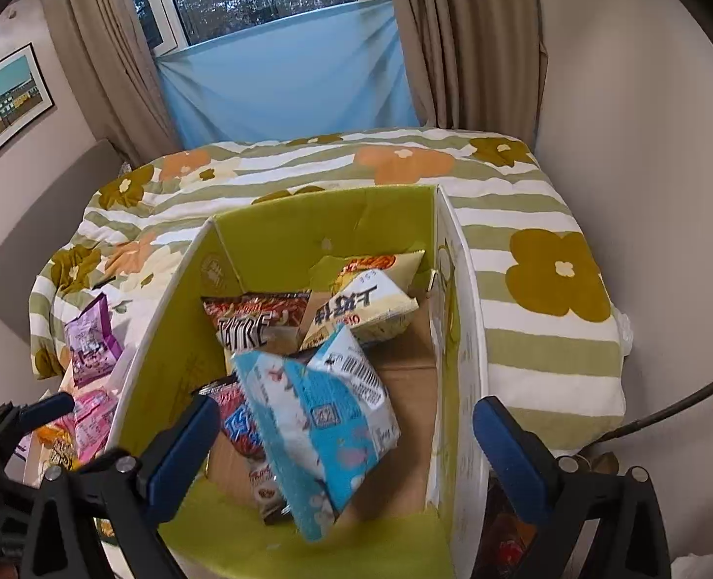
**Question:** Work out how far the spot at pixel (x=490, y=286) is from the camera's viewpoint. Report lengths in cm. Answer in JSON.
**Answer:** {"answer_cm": 56.1}

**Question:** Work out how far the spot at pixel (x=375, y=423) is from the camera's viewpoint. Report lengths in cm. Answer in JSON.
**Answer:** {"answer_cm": 16.1}

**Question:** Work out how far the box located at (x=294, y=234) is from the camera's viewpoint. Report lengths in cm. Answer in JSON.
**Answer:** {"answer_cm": 32.4}

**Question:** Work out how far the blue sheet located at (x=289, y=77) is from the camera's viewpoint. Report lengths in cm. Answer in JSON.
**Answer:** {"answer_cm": 115.2}

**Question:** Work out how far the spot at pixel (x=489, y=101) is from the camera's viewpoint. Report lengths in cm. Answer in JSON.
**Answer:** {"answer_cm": 105.4}

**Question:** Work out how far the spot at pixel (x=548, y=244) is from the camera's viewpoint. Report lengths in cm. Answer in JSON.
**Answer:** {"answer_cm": 59.3}

